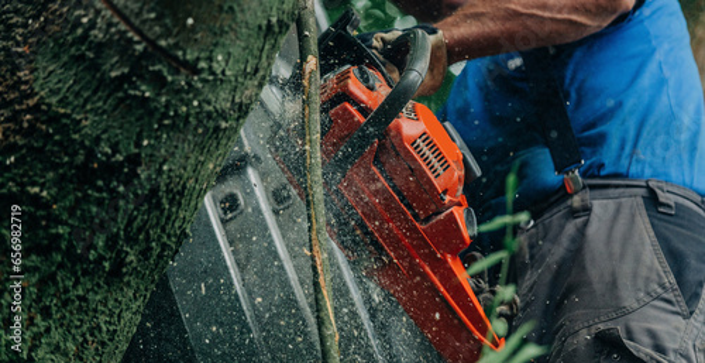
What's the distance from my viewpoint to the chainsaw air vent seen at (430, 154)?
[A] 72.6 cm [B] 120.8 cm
A
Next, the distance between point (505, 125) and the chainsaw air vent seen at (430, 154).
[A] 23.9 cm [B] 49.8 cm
A
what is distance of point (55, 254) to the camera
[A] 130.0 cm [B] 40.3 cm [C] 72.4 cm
B
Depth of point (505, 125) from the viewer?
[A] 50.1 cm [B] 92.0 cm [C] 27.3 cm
B
